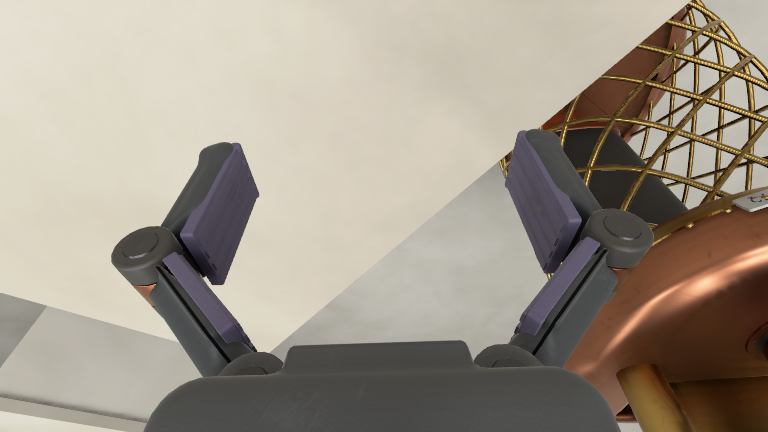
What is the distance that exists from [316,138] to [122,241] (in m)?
0.28

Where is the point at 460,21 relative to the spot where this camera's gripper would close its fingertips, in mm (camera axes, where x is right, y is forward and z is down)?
(63, 153, -135)

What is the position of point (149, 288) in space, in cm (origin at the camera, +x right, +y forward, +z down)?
(-6.1, 9.4, 1.9)

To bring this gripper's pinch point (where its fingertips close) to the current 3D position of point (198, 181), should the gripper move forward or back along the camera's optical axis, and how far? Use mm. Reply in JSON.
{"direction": "back", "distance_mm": 24}

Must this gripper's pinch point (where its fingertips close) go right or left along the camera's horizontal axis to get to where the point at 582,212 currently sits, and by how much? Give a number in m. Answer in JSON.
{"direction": "right", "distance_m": 0.056}

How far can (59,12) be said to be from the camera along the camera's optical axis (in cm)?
27.9

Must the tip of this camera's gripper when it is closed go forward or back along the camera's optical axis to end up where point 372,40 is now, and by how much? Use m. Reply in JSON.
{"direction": "forward", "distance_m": 0.162}

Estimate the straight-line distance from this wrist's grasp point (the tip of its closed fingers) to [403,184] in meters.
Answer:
0.27

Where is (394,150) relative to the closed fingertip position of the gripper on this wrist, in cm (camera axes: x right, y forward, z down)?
(1.2, 23.5, -4.7)

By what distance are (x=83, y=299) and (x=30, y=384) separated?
34.49 inches

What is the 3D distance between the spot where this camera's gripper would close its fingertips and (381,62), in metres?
0.21

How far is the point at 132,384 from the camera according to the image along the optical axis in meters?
1.22

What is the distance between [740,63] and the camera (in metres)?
0.57

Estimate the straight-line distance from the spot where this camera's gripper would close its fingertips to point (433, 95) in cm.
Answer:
22.0

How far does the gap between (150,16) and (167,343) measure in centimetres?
139.8

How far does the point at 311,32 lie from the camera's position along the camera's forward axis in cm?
29.2

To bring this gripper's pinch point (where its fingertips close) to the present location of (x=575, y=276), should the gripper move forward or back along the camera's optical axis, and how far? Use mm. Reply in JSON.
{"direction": "back", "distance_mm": 53}

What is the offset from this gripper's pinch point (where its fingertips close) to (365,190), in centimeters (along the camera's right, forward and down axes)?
(-1.9, 27.1, -0.9)

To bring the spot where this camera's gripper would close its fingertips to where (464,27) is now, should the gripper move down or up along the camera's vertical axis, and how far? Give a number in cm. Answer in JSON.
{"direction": "up", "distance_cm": 13.2}

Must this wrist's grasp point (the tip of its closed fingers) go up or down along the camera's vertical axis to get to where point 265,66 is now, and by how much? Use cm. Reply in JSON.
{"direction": "up", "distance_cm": 10.8}
